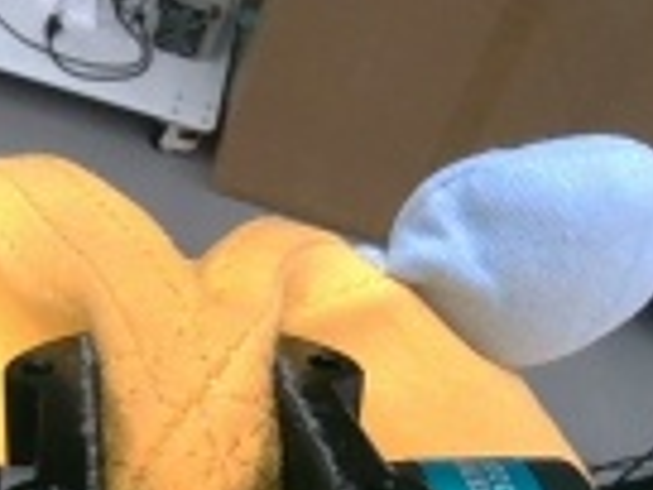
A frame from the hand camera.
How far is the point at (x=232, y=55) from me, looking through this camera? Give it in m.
2.277 metres

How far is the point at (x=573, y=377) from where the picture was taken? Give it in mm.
1935 millimetres

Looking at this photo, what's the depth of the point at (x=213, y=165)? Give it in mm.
2052 millimetres

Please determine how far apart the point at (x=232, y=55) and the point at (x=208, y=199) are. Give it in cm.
45.3 centimetres

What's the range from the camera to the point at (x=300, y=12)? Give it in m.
1.829 metres

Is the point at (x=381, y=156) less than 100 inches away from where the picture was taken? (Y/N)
Y

